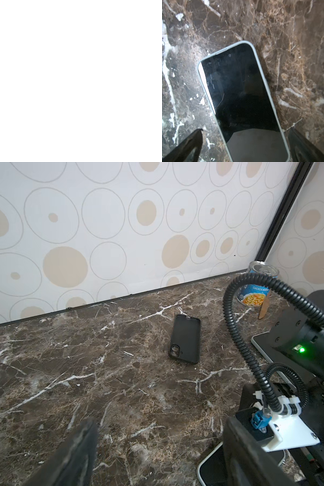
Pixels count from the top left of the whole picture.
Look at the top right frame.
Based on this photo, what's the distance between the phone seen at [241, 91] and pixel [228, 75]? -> 2.4 cm
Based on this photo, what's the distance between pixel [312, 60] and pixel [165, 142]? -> 22.8 cm
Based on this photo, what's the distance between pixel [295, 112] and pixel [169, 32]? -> 19.0 cm
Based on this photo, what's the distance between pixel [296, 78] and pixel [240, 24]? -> 9.3 cm
